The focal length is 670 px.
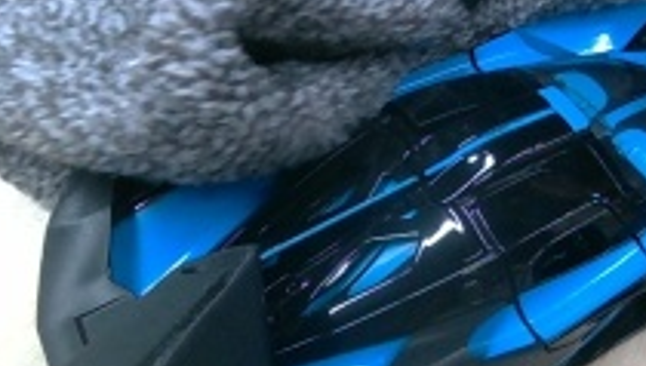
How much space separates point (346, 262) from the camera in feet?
0.360

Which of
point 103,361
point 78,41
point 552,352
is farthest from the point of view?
point 78,41

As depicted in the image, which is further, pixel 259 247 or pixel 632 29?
pixel 632 29

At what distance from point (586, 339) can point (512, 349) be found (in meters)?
0.017

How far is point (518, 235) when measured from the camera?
106mm

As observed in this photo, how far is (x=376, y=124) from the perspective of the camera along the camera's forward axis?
0.125 m

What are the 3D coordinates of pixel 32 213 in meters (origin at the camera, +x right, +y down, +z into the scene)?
(-0.065, 0.008, 0.167)

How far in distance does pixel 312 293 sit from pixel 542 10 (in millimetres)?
80

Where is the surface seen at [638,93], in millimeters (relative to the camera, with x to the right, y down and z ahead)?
(62, -18, 125)

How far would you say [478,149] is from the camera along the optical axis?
0.369 feet

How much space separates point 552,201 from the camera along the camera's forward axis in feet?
0.353

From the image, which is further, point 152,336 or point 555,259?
point 555,259

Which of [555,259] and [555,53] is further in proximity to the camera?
[555,53]

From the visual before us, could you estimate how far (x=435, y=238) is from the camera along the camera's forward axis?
108mm

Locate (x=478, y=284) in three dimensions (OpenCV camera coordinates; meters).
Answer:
(0.025, 0.016, 0.104)

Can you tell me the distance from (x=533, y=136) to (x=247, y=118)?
0.048 m

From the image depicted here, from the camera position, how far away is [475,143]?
114 mm

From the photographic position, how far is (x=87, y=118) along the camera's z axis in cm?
11.8

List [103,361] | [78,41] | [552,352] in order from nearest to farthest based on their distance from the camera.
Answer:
[103,361] < [552,352] < [78,41]

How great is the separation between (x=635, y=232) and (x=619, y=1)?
60 millimetres

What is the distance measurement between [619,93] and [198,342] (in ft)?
0.312

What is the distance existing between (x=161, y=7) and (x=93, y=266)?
42 mm

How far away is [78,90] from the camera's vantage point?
0.399 feet
